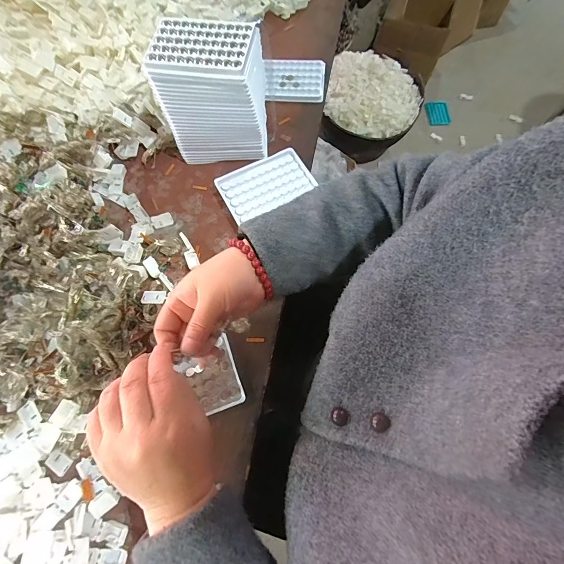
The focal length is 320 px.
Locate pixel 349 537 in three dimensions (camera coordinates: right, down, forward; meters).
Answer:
(0.045, 0.168, 0.214)

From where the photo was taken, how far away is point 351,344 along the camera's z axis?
0.875ft

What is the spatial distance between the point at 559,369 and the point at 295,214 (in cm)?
23.9

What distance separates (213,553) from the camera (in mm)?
228

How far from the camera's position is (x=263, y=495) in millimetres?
606

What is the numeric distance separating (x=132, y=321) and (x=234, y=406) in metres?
0.17

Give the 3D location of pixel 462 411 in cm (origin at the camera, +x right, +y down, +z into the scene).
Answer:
(10.7, 7.7, 19.3)

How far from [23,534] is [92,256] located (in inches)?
12.03

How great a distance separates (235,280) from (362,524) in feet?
0.66

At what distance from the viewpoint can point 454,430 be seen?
198mm

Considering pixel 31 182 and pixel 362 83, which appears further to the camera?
pixel 362 83

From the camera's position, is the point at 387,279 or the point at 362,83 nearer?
the point at 387,279

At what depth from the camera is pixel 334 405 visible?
0.27 meters

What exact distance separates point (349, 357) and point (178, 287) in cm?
16.4

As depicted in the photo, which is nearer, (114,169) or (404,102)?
(114,169)

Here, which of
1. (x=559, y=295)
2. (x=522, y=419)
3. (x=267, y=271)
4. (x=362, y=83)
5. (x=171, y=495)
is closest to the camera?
(x=522, y=419)

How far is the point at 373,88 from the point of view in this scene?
1.21 metres

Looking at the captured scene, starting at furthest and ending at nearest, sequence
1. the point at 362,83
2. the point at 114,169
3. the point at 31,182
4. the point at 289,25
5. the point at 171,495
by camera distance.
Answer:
the point at 362,83, the point at 289,25, the point at 114,169, the point at 31,182, the point at 171,495

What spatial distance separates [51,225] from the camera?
0.42 metres

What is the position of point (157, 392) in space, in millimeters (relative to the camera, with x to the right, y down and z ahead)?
(-89, 79, 232)

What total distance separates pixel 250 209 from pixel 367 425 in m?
0.32

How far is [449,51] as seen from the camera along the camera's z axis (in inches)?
61.42

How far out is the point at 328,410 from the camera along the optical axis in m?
0.27
